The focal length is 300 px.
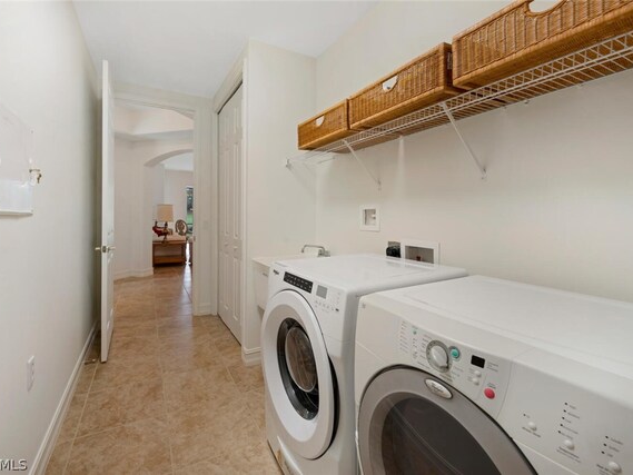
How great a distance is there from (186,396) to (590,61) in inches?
93.7

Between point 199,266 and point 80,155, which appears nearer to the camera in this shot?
point 80,155

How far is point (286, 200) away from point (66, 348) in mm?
1697

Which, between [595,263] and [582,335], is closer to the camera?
[582,335]

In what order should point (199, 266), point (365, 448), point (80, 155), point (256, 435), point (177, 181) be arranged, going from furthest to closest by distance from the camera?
point (177, 181), point (199, 266), point (80, 155), point (256, 435), point (365, 448)

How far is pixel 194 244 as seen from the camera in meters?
3.28

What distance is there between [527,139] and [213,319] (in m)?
3.08

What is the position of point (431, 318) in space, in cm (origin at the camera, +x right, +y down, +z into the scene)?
(26, 19, 71)

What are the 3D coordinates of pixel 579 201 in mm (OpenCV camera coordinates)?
(875, -119, 1041)

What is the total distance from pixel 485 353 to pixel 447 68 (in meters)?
0.97

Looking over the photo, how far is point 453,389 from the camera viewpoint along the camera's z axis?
0.60 m

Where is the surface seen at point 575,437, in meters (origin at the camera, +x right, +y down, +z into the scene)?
(0.37, 0.28, 0.44)

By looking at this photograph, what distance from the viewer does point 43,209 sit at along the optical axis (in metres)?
1.35

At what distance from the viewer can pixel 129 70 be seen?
2.65 metres

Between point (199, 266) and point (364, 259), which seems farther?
point (199, 266)

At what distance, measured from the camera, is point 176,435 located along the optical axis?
152cm

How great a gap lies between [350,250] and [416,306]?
1313 millimetres

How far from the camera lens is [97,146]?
2842 mm

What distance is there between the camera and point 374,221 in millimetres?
1892

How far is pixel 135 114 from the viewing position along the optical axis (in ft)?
15.3

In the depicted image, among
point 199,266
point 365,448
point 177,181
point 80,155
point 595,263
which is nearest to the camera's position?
point 365,448

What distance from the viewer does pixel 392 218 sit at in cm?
176

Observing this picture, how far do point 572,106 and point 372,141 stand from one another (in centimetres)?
93
